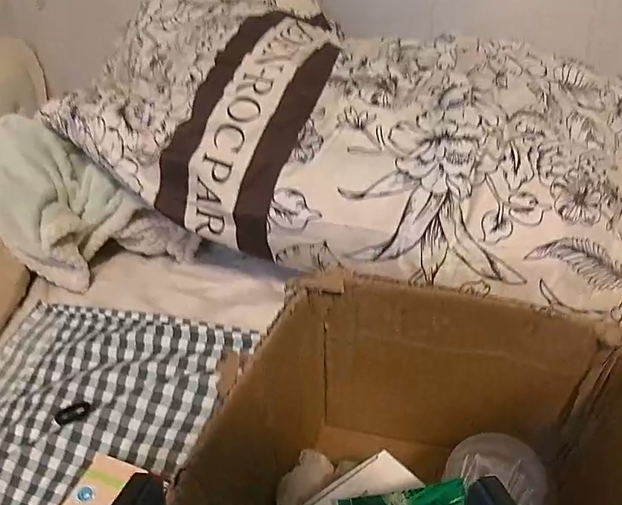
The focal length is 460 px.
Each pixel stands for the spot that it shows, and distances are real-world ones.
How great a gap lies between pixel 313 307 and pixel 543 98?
0.503 metres

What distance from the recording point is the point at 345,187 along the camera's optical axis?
449 mm

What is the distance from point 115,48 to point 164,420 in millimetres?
847

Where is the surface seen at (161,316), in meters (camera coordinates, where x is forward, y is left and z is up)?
(0.490, 0.167, -0.066)

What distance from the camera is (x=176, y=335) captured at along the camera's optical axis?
0.456m

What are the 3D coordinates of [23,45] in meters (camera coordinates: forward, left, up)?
(1.243, 0.955, 0.776)

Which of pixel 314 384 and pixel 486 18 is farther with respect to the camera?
pixel 486 18

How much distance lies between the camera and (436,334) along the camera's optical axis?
11.31 inches

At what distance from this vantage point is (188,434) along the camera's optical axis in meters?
0.353

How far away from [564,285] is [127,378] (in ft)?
1.498

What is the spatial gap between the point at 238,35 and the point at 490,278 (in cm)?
40.0

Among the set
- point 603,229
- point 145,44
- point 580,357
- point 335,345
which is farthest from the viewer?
point 145,44

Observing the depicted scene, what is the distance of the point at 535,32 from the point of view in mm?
963

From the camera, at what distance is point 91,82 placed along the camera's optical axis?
1.332 m

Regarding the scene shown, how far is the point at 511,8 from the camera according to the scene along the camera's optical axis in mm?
952

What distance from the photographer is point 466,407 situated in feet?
1.008

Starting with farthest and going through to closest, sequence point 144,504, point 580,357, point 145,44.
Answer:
point 145,44 > point 580,357 > point 144,504

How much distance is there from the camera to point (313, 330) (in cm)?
29.7

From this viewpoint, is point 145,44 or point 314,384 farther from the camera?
point 145,44

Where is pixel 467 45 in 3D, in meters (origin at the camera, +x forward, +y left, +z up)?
(0.655, -0.241, 0.344)

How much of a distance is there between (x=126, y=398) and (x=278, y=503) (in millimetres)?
204

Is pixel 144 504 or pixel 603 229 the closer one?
pixel 144 504

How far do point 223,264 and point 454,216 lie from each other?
301 mm
